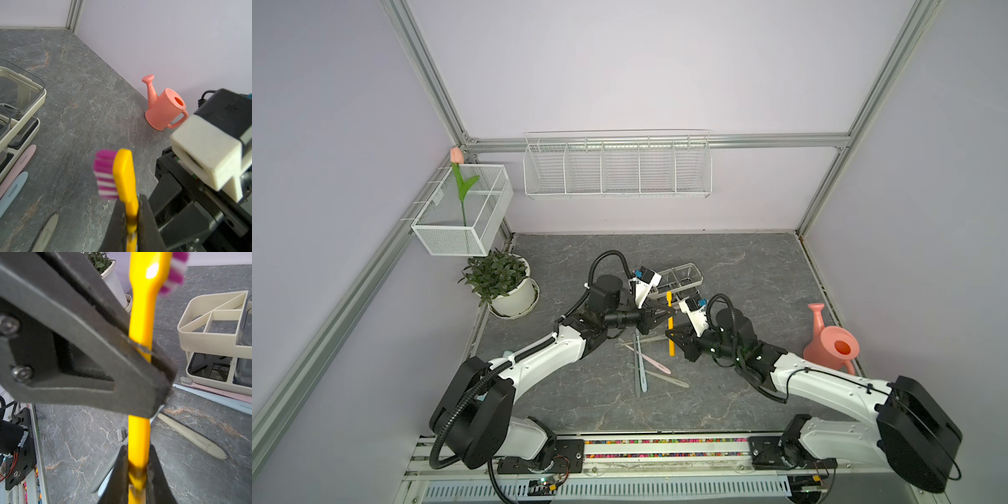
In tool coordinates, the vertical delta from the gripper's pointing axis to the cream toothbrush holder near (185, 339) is 4.2 centimeters up.
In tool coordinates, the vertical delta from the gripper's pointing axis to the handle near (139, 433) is 3.4 centimeters up.
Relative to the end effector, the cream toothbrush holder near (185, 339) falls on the right.
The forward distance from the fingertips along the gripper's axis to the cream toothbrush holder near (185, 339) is 13.1 centimeters.
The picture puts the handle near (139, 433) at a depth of 6.9 centimeters.
